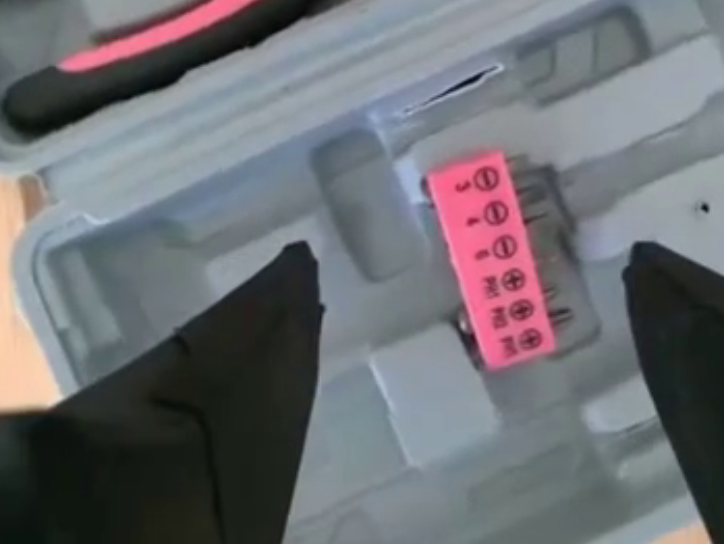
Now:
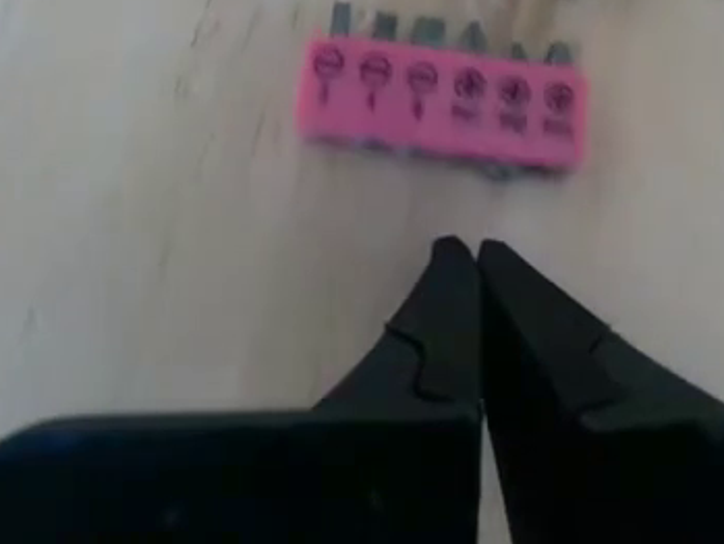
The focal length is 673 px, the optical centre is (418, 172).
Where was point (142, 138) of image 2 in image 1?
out of view
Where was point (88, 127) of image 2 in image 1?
out of view
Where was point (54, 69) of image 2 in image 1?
out of view
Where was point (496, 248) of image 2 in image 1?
on the gripper
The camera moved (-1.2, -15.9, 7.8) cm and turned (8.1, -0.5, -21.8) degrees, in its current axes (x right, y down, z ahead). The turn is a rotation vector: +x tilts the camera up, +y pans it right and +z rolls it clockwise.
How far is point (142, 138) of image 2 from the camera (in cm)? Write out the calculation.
Match in image 1: out of view, so can't triangulate
Depth by eye ≈ 11.9 cm
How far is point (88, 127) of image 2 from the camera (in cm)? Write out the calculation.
Match in image 1: out of view, so can't triangulate
Depth by eye ≈ 11.9 cm
